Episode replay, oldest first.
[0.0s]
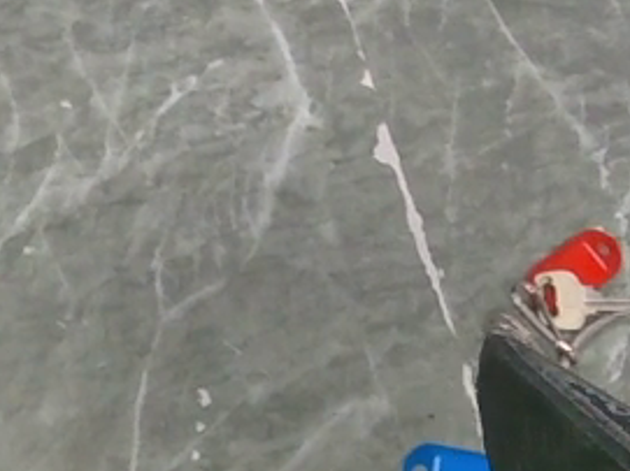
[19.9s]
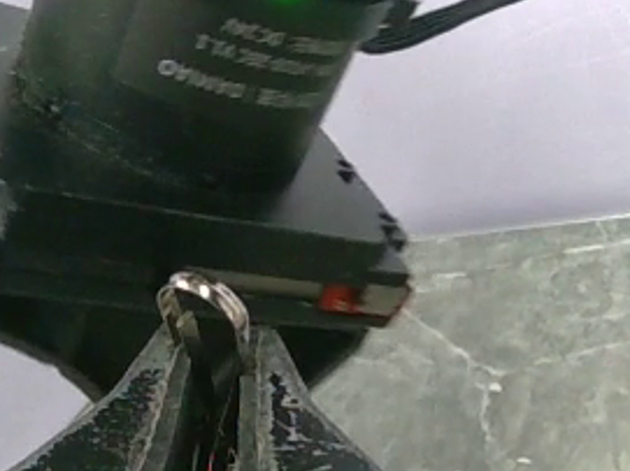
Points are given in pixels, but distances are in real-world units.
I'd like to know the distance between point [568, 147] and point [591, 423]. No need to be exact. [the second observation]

Approx. 0.30m.

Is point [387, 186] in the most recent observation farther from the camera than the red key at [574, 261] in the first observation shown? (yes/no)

Yes.

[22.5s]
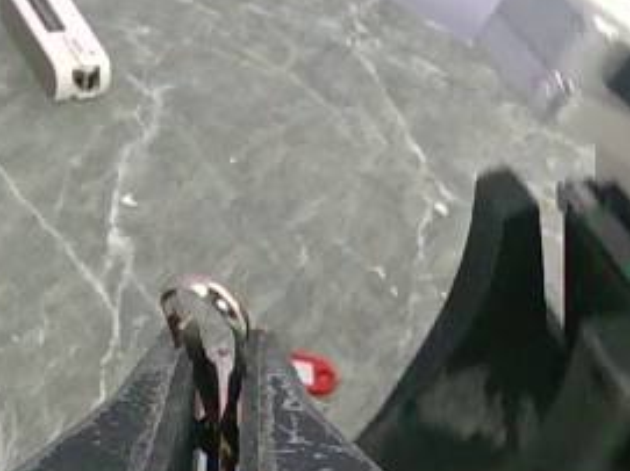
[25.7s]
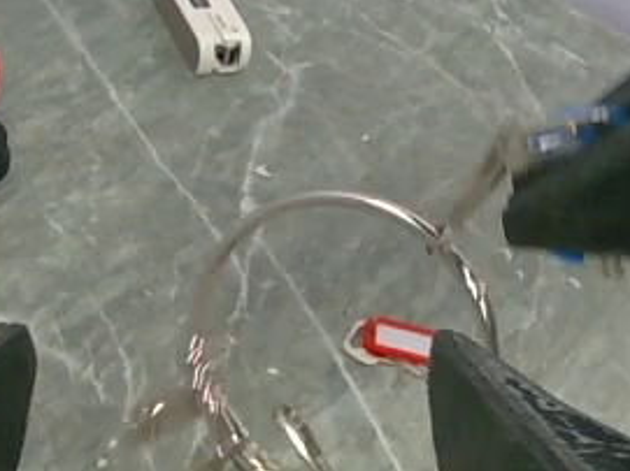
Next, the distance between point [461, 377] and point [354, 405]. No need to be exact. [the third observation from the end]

Approx. 0.08m.

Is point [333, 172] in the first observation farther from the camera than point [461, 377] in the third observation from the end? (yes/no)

No.

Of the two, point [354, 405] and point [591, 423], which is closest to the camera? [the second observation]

Point [591, 423].

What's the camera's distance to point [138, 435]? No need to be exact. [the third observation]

Approx. 0.10m.

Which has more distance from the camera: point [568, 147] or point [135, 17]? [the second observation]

Point [568, 147].

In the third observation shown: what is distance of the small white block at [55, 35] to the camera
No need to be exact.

Approx. 0.56m.

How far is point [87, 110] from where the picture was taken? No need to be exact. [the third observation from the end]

Approx. 0.15m.

